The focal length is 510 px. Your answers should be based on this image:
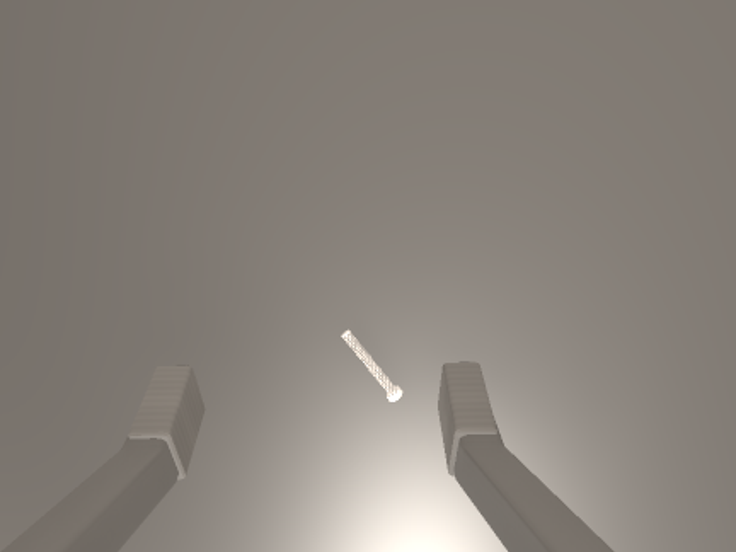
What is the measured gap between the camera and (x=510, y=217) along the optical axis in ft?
0.412

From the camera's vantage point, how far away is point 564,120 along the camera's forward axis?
11.5cm

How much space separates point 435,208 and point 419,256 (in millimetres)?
13

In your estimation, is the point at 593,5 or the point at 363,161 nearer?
the point at 593,5

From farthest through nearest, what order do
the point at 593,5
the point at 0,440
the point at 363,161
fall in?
the point at 0,440, the point at 363,161, the point at 593,5

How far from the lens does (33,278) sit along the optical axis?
161mm

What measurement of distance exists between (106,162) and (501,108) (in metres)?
0.108

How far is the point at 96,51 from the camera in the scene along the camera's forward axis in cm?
13.1

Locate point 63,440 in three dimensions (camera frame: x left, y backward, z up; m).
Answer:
(0.111, -0.184, -0.060)

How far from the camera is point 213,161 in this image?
0.443ft

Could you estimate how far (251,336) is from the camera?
15.3cm

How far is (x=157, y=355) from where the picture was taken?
6.38 inches

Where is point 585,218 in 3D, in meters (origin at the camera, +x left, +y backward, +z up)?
(-0.052, -0.122, 0.014)

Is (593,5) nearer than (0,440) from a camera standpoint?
Yes

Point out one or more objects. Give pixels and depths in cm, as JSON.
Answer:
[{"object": "bolt", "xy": [373, 367], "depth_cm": 14.4}]

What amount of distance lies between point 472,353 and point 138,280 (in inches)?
4.01

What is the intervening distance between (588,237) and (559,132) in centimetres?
2.7

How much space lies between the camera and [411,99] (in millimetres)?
120
